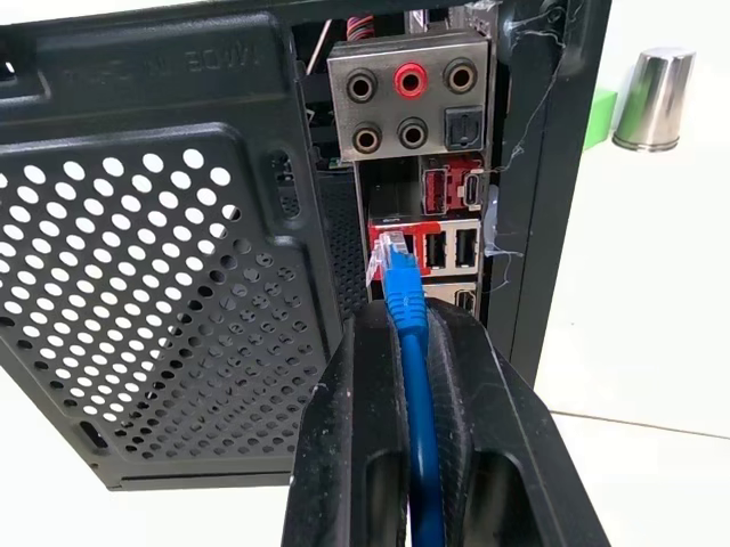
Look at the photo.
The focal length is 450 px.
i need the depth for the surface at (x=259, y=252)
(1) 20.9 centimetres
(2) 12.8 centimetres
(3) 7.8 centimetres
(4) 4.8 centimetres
2
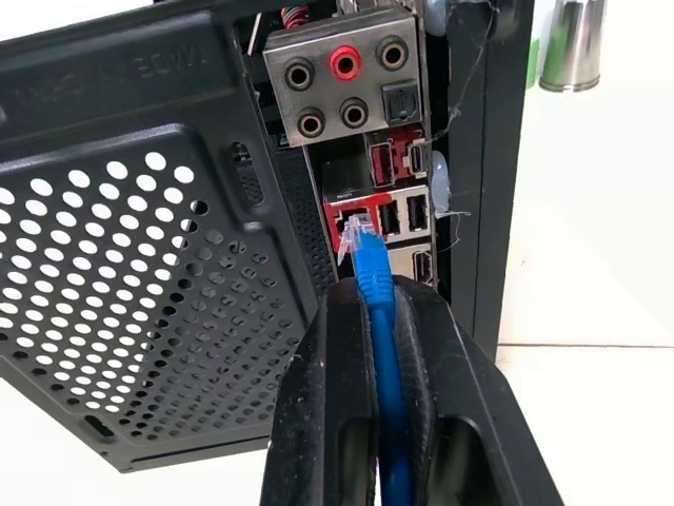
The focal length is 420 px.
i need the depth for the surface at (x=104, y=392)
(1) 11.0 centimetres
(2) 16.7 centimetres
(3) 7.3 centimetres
2
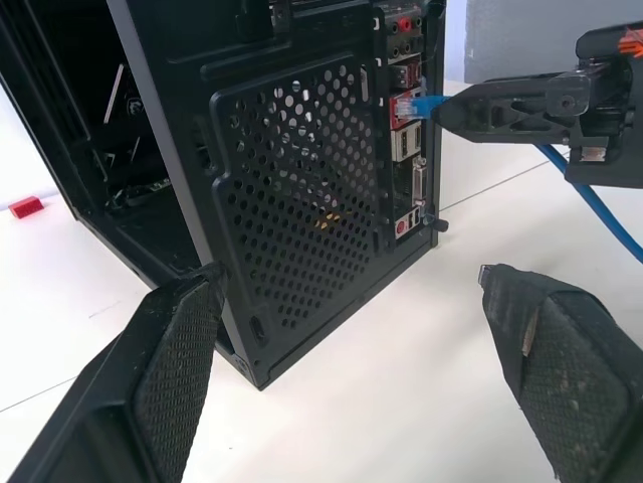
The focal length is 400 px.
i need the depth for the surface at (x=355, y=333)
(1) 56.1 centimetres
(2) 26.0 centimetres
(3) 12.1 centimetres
2
